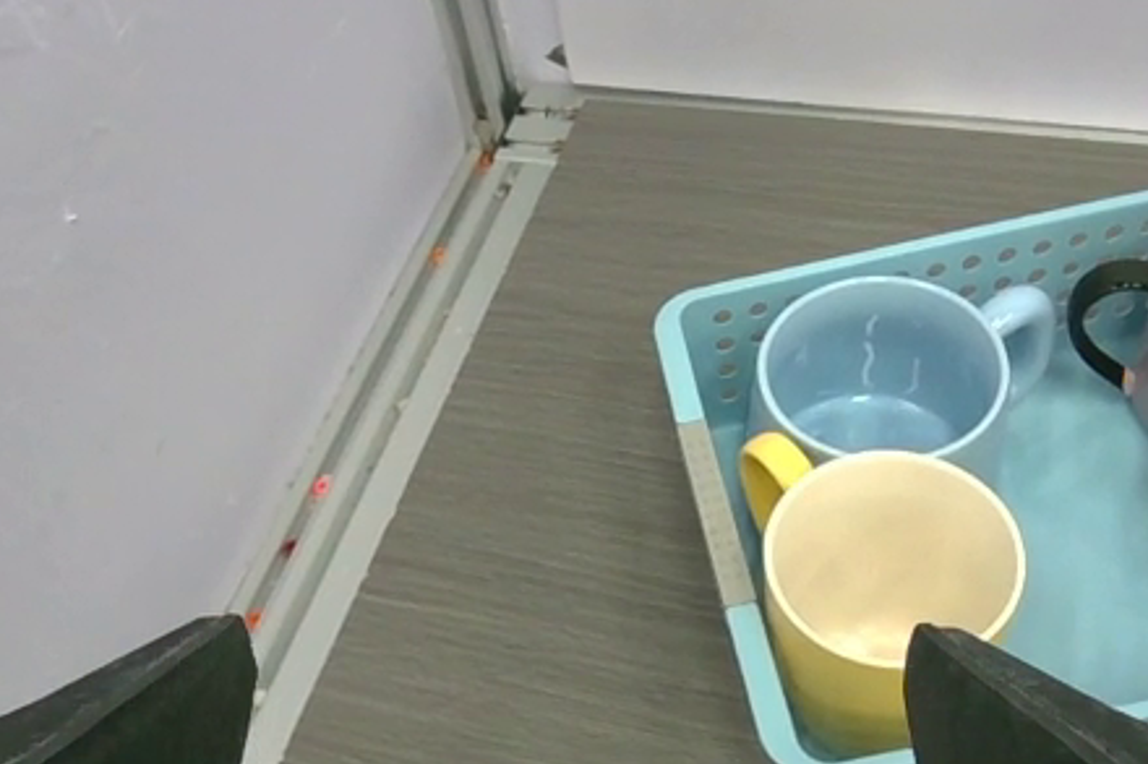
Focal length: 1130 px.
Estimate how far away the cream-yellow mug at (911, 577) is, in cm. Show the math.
Physical size: about 8.0 cm
Edge pixels: (766, 602), (1023, 558)
Size in pixels = sqrt((1023 - 766)^2 + (602 - 558)^2) = 261 px
Distance = focal length * physical size / size in pixels = 1130 * 8.0 / 261 = 34.6 cm
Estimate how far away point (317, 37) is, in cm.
54.4
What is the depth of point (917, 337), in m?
0.442
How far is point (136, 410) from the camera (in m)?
0.472
